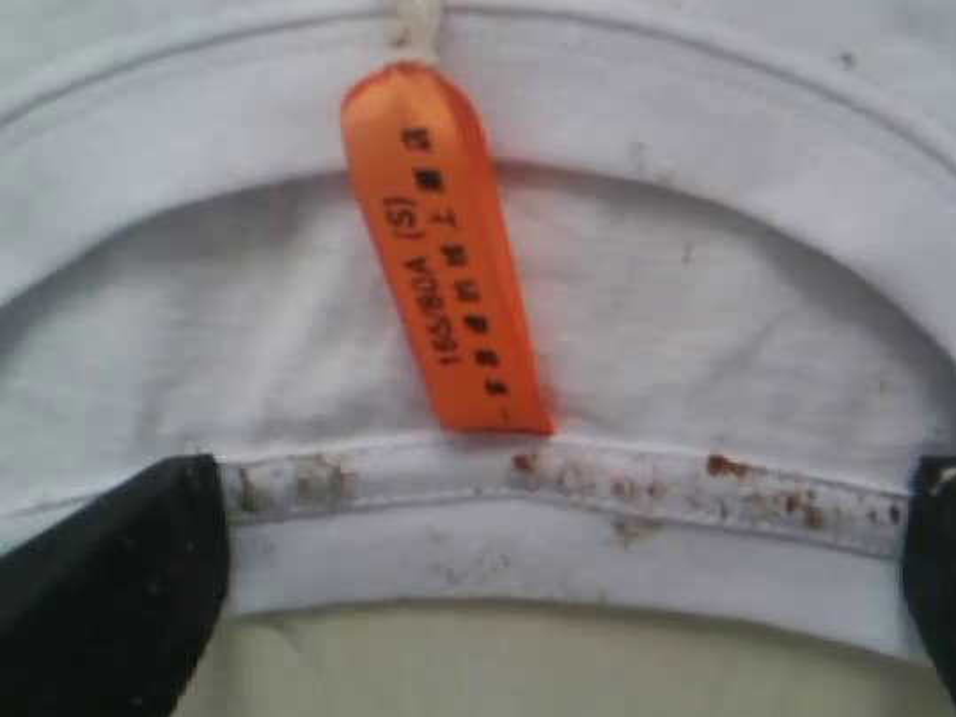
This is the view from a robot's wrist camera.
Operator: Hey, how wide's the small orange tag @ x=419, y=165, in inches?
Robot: 0.5 in
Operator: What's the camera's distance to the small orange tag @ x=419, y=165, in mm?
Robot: 86 mm
